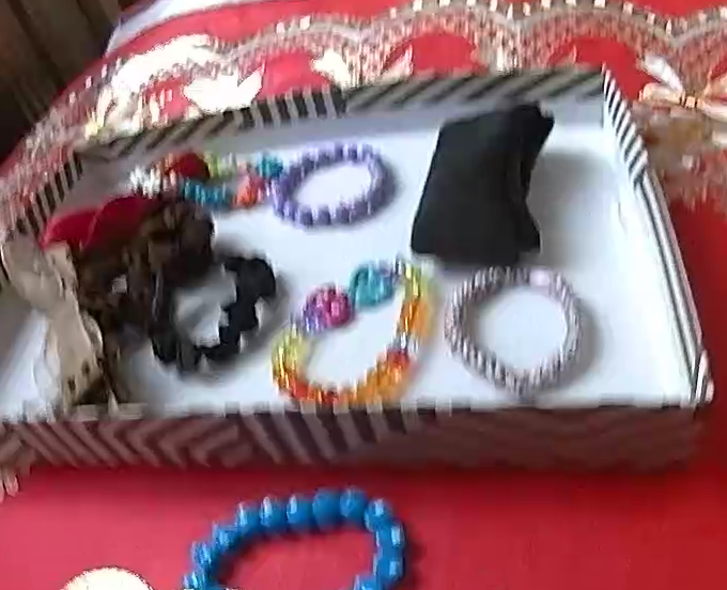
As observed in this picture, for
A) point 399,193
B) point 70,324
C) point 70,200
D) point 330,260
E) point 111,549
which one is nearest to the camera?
point 111,549

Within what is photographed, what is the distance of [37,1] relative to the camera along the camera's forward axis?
69.3 cm

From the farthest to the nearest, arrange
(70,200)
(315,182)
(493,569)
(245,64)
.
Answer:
(245,64), (70,200), (315,182), (493,569)

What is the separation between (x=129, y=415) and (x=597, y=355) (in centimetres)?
16.7

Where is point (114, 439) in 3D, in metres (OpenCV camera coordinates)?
(-0.091, 0.050, 0.224)

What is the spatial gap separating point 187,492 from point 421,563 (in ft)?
0.31

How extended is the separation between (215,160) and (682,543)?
0.33m

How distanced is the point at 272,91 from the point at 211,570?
0.35m

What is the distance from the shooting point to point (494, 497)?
0.664 ft

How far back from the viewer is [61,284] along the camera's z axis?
0.30 metres

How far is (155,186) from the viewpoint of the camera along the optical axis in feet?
1.15

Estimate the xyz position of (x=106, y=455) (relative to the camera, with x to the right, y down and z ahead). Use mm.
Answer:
(-99, 59, 235)

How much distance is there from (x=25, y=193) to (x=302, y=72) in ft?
0.77

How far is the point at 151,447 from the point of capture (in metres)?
0.23

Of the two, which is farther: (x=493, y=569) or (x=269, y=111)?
(x=269, y=111)

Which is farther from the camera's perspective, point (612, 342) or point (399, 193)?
point (399, 193)

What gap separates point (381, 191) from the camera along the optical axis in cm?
33.1

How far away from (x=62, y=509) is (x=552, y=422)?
192 millimetres

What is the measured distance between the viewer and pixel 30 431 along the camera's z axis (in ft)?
0.76

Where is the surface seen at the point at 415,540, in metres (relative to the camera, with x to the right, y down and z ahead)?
(0.017, 0.077, 0.197)

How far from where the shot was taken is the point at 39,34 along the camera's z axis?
0.70 m

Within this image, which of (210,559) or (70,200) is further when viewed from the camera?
(70,200)

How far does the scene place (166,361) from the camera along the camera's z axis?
0.27 meters
